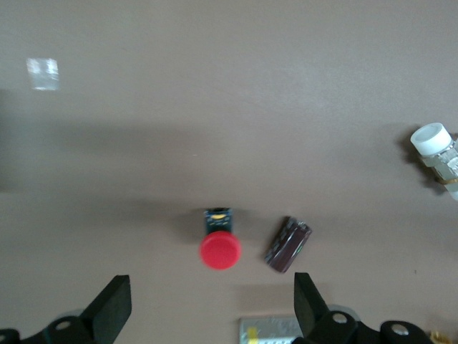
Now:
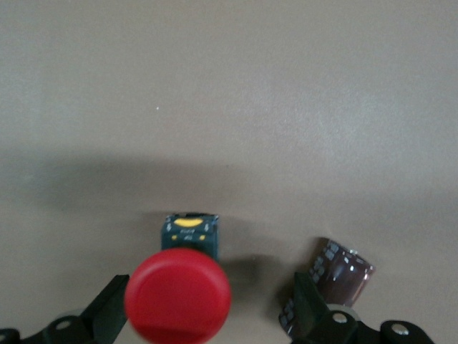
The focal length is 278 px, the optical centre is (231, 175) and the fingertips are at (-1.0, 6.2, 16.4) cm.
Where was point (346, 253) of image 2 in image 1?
[297, 224]
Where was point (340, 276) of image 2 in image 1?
[292, 236]
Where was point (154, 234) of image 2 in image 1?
[199, 220]
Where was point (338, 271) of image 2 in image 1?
[291, 234]
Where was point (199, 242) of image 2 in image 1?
[224, 225]
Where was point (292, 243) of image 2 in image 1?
[270, 220]
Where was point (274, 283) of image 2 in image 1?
[261, 241]
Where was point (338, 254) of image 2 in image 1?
[293, 225]
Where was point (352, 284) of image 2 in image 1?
[299, 240]
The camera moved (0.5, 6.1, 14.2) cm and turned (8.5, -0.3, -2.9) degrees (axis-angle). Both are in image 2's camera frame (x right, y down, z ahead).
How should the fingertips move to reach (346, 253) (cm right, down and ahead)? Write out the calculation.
Match in image 1: (297, 224)
Lens distortion: small
With the camera's turn undone = (297, 224) rotated by (-8.5, 0.3, 2.9) degrees = (297, 272)
Shift in x = 297 − 346 = -49 px
Pixels from centre = 297 − 231 = 66 px
Depth = (focal length × move right − pixels from centre × move ahead) ÷ shift = (278 × 0.5 − 66 × 14.2) ÷ (-49) = (139 − 937.2) ÷ (-49) = -798.2 ÷ (-49) = 16.3 cm
Right of the camera = (x − centre x) × depth ÷ focal length = (346 − 231) × 16.3 ÷ 278 = 6.7 cm
Down from the camera = (y − centre y) × depth ÷ focal length = (253 − 175) × 16.3 ÷ 278 = 4.6 cm
From the fingertips = (right, down, depth) − fingertips = (6.7, 4.6, 16.3) − (-1.0, 6.2, 16.4) = (7.7, -1.6, -0.1) cm
Between the fingers? no
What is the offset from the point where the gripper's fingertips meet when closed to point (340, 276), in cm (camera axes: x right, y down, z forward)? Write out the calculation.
Match in image 1: (292, 236)
Lens distortion: small
With the camera's turn undone = (292, 236) rotated by (-8.5, 0.3, 2.9) degrees = (292, 284)
Shift in x = 292 − 340 = -48 px
Pixels from centre = 292 − 231 = 61 px
Depth = (focal length × move right − pixels from centre × move ahead) ÷ shift = (278 × 0.5 − 61 × 14.2) ÷ (-48) = (139 − 866.2) ÷ (-48) = -727.2 ÷ (-48) = 15.2 cm
Right of the camera = (x − centre x) × depth ÷ focal length = (340 − 231) × 15.2 ÷ 278 = 6.0 cm
Down from the camera = (y − centre y) × depth ÷ focal length = (276 − 175) × 15.2 ÷ 278 = 5.5 cm
From the fingertips = (right, down, depth) − fingertips = (6.0, 5.5, 15.2) − (-1.0, 6.2, 16.4) = (7.0, -0.7, -1.2) cm
Between the fingers? no
